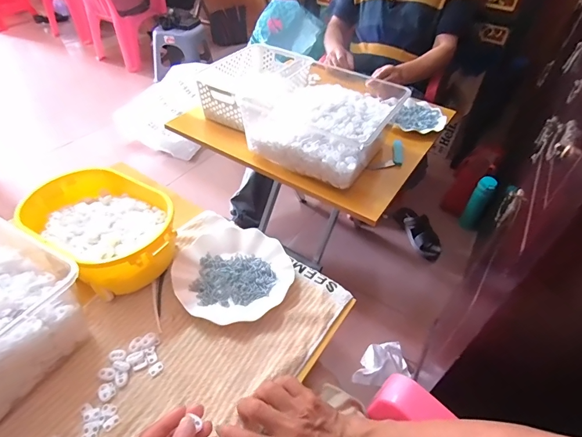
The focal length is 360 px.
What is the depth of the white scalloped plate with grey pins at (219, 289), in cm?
58.7
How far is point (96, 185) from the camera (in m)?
0.534
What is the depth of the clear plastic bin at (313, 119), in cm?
85.0
